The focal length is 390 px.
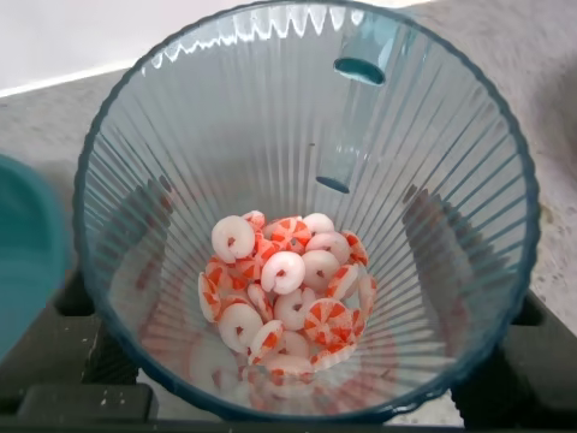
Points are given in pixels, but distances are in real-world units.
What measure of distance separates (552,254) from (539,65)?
0.486ft

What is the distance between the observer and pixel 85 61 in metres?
0.282

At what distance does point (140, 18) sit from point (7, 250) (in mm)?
183

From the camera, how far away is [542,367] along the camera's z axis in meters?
0.074

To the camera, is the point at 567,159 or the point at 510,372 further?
the point at 567,159

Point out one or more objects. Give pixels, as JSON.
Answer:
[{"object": "solid", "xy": [286, 300]}, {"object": "cup", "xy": [438, 132]}]

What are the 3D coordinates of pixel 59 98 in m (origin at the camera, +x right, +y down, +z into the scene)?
(-0.176, -0.091, 0.280)

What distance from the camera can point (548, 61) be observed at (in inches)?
11.84

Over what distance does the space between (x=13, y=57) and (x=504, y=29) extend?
37.0 cm

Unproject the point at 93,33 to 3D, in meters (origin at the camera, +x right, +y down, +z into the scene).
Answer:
(-0.142, -0.133, 0.267)

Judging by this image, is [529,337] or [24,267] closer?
[529,337]

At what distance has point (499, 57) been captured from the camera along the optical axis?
302mm

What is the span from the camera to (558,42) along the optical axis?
0.309m

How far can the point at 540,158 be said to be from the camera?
266mm

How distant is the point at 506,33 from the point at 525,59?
0.028 meters

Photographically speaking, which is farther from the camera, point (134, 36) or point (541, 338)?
point (134, 36)

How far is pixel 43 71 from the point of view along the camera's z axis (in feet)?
0.909

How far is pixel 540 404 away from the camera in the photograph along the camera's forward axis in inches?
2.67
